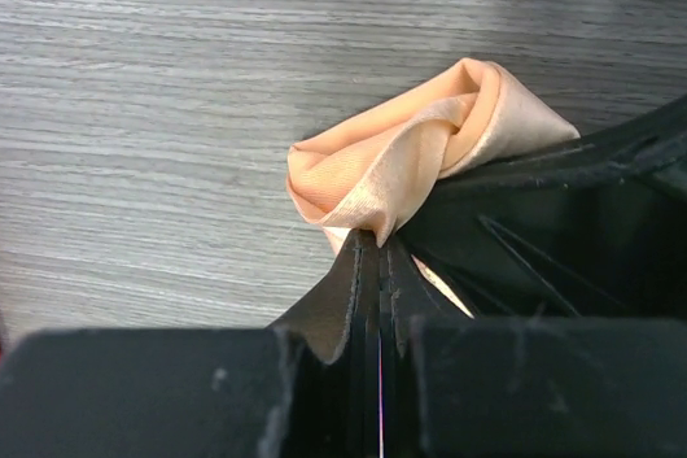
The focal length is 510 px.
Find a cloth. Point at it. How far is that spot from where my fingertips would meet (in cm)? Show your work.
Where the fingertips would meet: at (377, 247), depth ≈ 14.9 cm
Cloth: at (366, 174), depth ≈ 13.1 cm
Forward = object depth − fingertip depth = 13.1 − 14.9 = -1.8 cm
Right of the fingertips ≈ -0.3 cm
Down from the fingertips ≈ -2.1 cm
Distance = √(forward² + right² + down²) = √((-1.8)² + (-0.3)² + (-2.1)²) = 2.8 cm
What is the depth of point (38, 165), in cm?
18.5
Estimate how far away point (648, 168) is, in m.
0.08
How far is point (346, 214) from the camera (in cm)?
13.7
